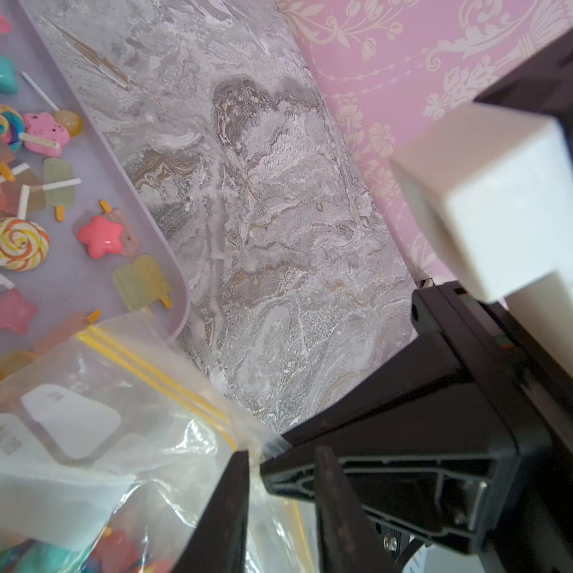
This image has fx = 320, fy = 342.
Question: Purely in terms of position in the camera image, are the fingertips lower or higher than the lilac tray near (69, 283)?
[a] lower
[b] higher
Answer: [a]

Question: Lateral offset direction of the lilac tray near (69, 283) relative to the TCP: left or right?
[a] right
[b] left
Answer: [b]

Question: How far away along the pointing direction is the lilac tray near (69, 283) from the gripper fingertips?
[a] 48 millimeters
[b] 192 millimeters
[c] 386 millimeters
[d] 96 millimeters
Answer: [d]

